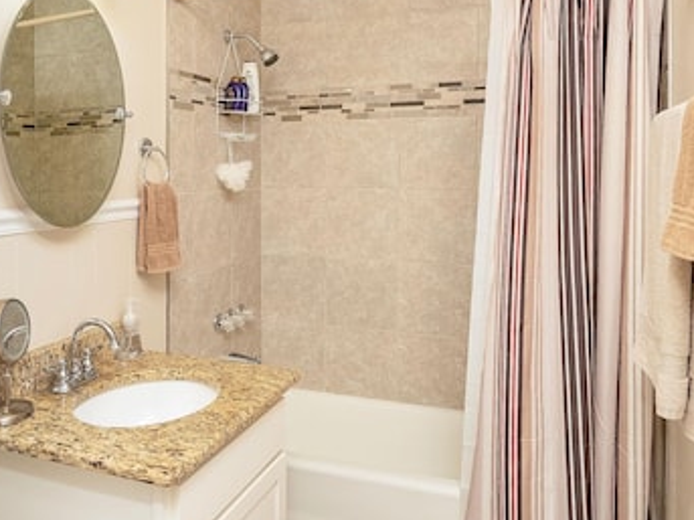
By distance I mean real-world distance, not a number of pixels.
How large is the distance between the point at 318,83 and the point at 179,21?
770 mm

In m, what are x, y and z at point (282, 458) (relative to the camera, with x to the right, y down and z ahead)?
(-0.19, 0.56, 1.74)

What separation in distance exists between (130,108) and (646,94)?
1562 millimetres

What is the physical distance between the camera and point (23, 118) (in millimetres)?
1491

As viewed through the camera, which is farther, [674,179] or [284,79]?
[284,79]

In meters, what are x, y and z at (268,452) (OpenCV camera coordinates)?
(-0.22, 0.52, 1.65)

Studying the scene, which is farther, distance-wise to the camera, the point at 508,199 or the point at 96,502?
the point at 508,199

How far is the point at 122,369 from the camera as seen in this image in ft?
5.79

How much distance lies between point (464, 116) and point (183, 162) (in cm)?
120

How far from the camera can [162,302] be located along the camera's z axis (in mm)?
2115

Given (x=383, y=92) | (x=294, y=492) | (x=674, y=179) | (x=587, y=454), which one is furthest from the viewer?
(x=383, y=92)

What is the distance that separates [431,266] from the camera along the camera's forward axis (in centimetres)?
262

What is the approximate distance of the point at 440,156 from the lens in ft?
8.39

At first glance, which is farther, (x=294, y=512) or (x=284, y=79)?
(x=284, y=79)

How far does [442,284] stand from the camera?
2.62m

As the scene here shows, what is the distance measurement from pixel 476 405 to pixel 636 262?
64cm

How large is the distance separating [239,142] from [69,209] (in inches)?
42.3

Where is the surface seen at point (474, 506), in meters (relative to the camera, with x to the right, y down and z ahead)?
(0.39, 0.76, 1.92)

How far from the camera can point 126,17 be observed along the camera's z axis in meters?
1.83

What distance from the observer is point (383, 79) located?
8.48ft

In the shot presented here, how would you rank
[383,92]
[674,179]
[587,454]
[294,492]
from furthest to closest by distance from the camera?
[383,92]
[294,492]
[587,454]
[674,179]

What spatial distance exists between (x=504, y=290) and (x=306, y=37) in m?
1.57

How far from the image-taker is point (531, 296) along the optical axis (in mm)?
1768
